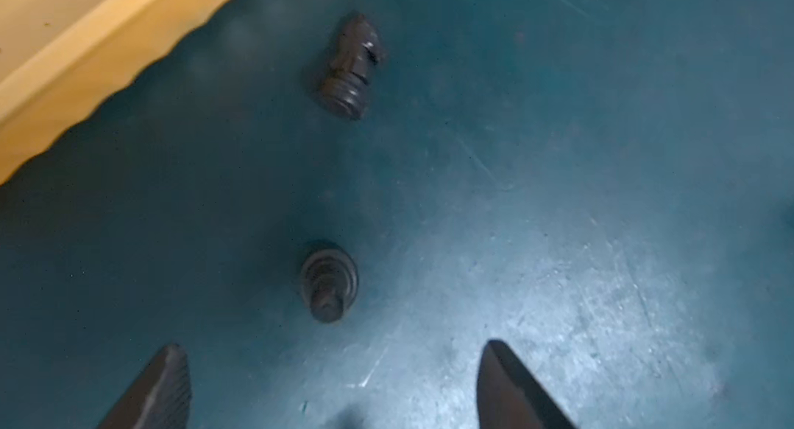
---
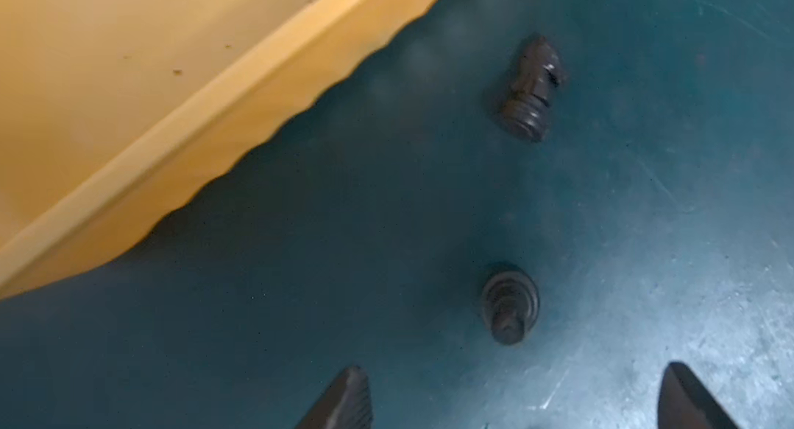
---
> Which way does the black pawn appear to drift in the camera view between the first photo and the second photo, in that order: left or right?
Right
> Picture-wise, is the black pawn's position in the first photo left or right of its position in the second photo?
Left
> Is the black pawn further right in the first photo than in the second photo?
No
